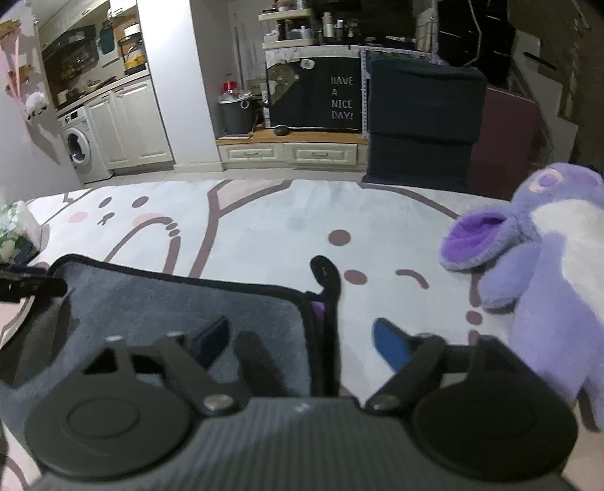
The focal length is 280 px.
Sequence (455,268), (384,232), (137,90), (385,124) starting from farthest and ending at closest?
(137,90), (385,124), (384,232), (455,268)

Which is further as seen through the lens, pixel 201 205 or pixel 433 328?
pixel 201 205

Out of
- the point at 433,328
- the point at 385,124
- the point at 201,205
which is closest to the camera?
the point at 433,328

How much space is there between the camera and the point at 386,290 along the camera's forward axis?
194 millimetres

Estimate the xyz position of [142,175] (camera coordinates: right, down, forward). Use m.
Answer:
(-1.402, -0.718, 2.121)

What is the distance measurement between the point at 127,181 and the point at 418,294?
2635 mm

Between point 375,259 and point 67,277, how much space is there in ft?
0.961

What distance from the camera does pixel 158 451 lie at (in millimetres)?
38

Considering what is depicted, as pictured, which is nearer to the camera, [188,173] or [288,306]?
[288,306]

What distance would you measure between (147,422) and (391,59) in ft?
2.893

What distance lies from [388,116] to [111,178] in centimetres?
262.8

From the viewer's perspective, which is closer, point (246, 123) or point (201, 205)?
point (201, 205)

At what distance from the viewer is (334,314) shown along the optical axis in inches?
7.11

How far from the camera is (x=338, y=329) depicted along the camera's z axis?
175 mm

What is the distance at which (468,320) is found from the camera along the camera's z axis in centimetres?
16.7

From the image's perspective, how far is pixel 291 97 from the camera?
1.593 metres

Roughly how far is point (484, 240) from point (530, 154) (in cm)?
193.2

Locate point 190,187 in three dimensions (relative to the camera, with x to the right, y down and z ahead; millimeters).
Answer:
(-140, -86, 325)

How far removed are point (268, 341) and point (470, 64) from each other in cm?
170.7

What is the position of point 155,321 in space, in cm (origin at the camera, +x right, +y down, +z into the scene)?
(-10.4, 4.6, 17.6)

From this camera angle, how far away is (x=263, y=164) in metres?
1.882

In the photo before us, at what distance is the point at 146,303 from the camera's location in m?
0.189

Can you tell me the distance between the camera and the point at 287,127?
1740 millimetres
